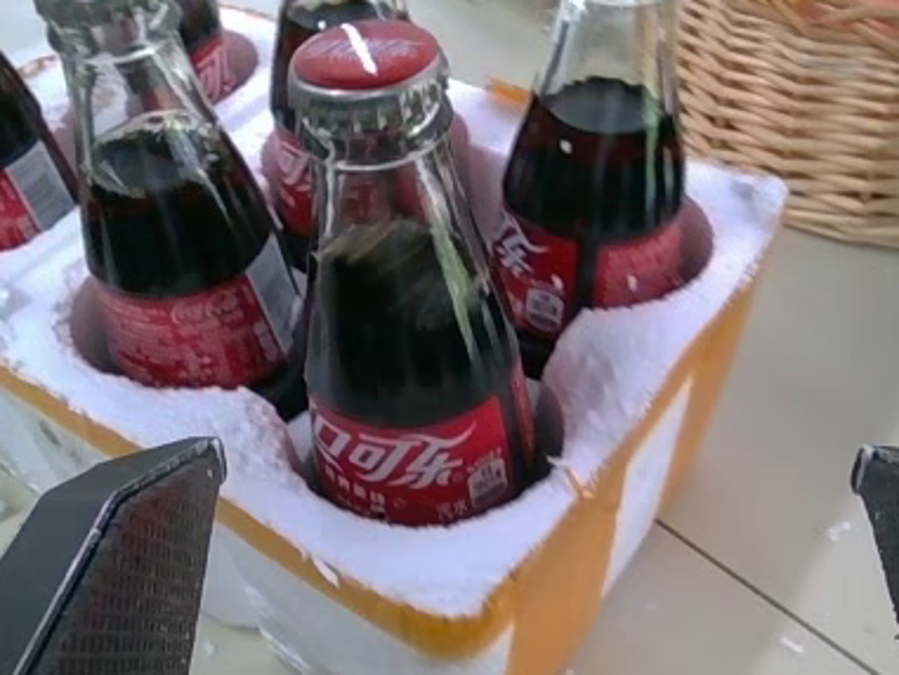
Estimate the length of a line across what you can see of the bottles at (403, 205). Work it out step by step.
Physical span ≈ 9.8 cm
Edges: (388, 22), (430, 523)
Span in the image = √((430 − 388)² + (523 − 22)²) = 503 px
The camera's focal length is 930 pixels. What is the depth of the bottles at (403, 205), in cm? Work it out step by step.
Distance = focal length × physical span ÷ span in the image = 930 × 9.8 ÷ 503 = 18.1 cm
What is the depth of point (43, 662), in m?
0.062
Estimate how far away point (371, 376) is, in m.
0.179
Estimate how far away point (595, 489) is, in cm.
20.6
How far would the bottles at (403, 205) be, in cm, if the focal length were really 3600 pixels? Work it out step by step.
Distance = focal length × physical span ÷ span in the image = 3600 × 9.8 ÷ 503 = 70.1 cm
